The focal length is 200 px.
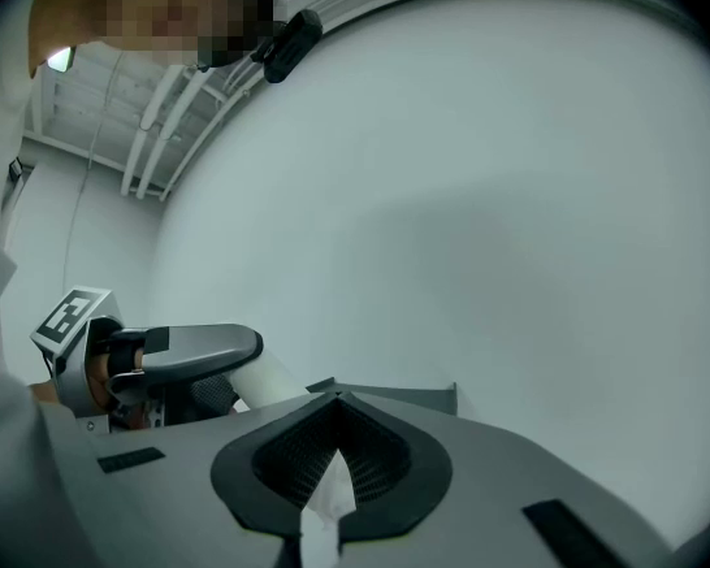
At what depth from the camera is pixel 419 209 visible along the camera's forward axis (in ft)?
0.849

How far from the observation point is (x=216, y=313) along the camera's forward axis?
0.462 metres

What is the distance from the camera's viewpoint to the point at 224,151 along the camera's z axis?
0.757 metres

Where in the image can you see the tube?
[272, 381]

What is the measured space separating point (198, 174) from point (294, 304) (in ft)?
4.181

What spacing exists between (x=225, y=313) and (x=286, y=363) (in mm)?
250

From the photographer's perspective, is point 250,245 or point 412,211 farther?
point 250,245

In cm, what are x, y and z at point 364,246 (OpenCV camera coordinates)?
(1.5, -5.6, 28.8)

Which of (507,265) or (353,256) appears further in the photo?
(353,256)

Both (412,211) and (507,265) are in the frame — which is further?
(412,211)

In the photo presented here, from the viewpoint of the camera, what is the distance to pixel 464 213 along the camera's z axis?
0.229 m

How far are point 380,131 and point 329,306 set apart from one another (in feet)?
1.090

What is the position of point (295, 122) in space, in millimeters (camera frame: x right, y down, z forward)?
(-168, -477, 473)

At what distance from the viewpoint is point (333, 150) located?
1.198 feet

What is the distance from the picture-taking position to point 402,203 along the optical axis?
273mm

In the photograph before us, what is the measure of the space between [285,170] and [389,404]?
0.518 m

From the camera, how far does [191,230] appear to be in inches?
28.38

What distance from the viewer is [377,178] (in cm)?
30.0
